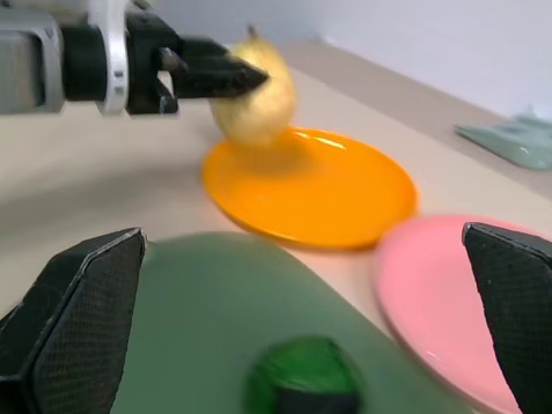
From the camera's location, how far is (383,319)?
1.007 feet

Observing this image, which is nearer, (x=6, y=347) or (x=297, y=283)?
(x=6, y=347)

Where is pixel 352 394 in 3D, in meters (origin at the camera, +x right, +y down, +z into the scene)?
(0.034, 0.085, 0.206)

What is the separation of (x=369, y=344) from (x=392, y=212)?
0.15 meters

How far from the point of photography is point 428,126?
2.026 feet

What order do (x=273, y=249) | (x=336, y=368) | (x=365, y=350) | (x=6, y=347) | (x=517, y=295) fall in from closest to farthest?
(x=6, y=347) < (x=517, y=295) < (x=336, y=368) < (x=365, y=350) < (x=273, y=249)

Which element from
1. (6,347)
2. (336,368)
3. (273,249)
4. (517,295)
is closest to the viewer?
(6,347)

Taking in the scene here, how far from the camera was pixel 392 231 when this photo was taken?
368mm

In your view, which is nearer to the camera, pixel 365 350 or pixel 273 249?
pixel 365 350

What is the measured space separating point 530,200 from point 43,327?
51.3 centimetres

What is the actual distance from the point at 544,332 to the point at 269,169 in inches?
15.31

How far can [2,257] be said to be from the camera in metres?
0.31

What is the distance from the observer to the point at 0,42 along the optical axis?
0.24 meters

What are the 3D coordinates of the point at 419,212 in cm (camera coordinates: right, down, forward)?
(13.4, 0.5, 43.1)

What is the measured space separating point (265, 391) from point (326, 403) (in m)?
0.03

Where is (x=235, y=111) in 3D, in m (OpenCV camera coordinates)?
(-0.033, -0.077, 0.372)

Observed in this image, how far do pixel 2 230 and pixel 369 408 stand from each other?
0.939 ft

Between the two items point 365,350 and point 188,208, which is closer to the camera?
point 365,350

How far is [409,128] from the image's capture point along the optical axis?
60.0cm

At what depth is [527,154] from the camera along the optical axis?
554 mm

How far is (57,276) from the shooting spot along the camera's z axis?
6.9cm

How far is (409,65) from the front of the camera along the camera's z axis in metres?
0.79
